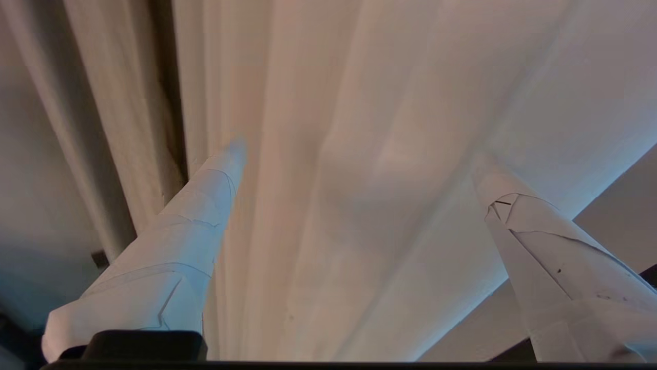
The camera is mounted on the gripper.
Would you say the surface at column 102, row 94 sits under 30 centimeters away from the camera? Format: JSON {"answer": false}
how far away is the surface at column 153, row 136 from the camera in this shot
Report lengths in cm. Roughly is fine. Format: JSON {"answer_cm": 38}
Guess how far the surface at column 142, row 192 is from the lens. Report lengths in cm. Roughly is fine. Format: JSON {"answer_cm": 49}
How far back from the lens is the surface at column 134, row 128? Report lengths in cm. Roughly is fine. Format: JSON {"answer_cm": 40}
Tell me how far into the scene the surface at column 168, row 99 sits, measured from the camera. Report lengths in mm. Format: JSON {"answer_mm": 357}
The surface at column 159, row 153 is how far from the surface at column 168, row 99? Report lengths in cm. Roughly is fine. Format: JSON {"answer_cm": 7}
